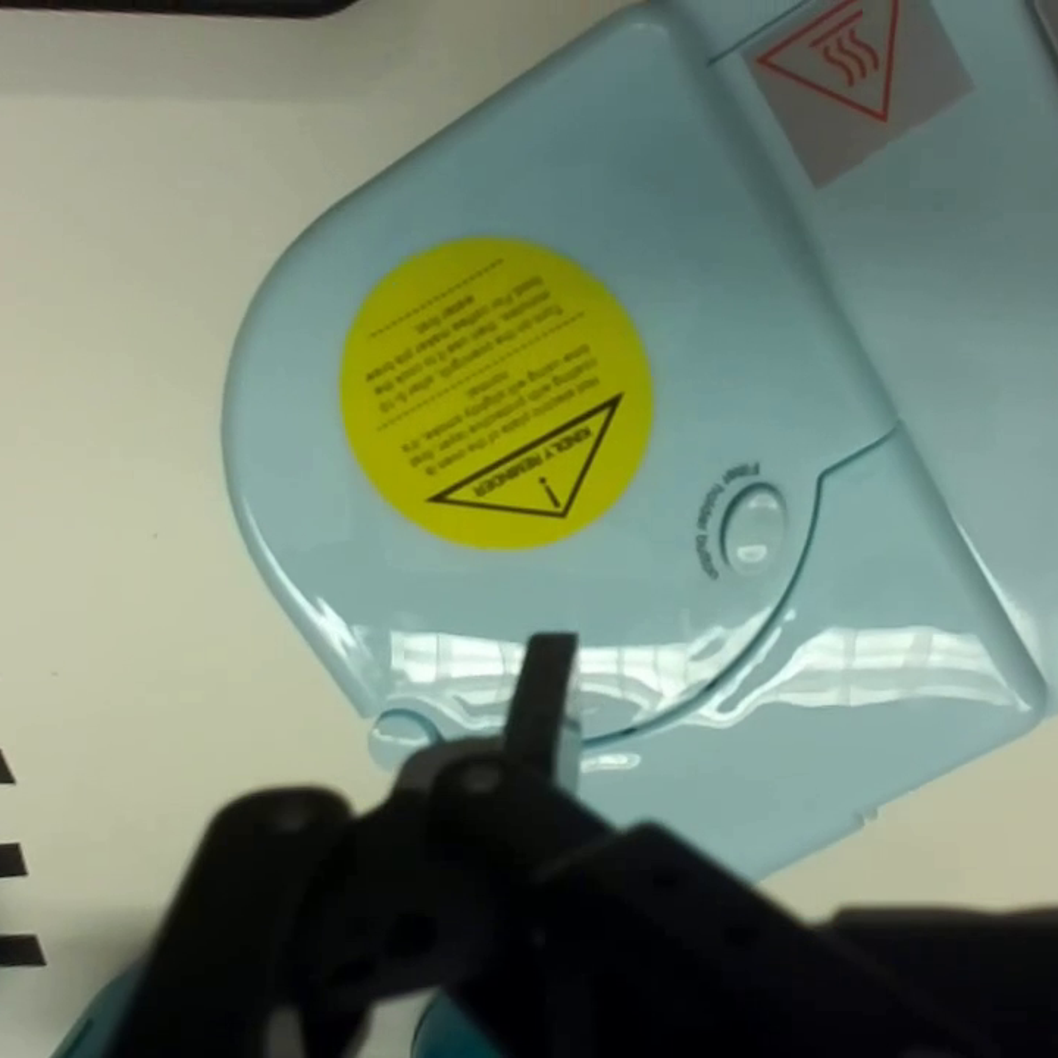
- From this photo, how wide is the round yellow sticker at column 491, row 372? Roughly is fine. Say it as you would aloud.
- six centimetres
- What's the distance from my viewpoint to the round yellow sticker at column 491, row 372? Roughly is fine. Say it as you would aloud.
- twenty-two centimetres
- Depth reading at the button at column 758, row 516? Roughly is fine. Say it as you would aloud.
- twenty-two centimetres
